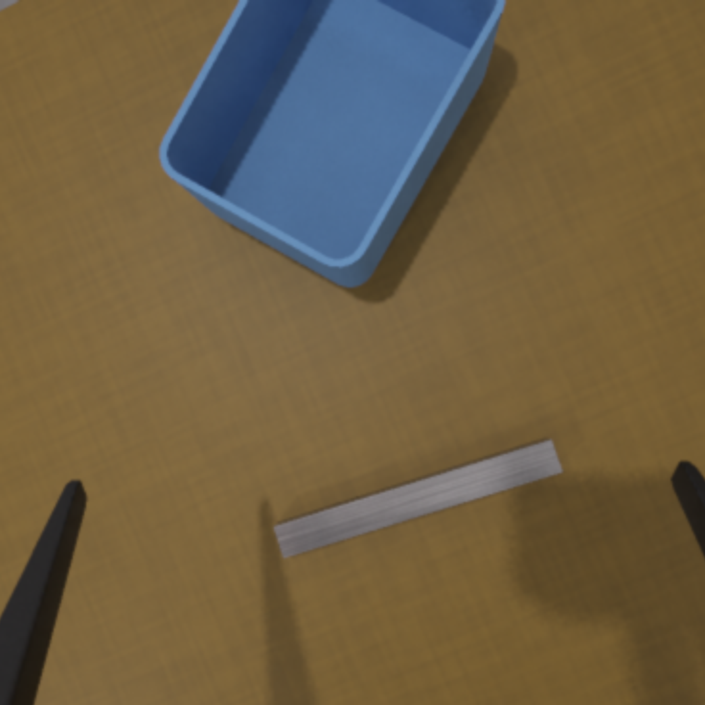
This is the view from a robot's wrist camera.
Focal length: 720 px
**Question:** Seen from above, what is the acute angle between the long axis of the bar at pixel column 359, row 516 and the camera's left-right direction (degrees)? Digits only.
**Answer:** 18

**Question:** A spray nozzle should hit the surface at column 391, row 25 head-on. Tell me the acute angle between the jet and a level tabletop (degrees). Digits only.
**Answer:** 90

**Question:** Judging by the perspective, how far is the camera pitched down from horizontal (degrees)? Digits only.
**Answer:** 86

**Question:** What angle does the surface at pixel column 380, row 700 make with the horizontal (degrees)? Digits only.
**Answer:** 0

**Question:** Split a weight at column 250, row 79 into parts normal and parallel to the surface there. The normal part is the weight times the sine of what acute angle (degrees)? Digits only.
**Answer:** 0

